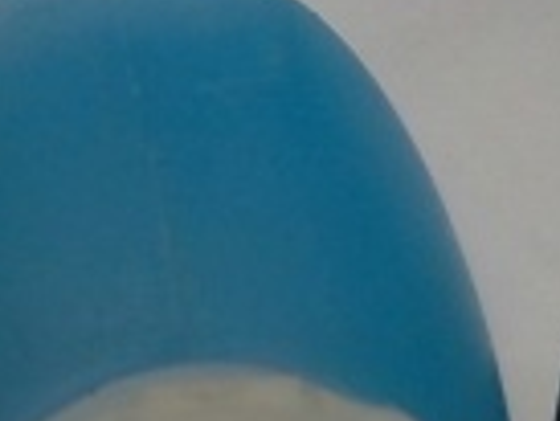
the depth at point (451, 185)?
From where the picture was taken, point (451, 185) is about 9.6 inches away.
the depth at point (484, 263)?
From where the picture was taken, point (484, 263) is about 9.6 inches away.
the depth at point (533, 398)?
From where the picture was taken, point (533, 398) is about 9.7 inches away.
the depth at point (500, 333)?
From where the picture was taken, point (500, 333) is about 9.6 inches away.
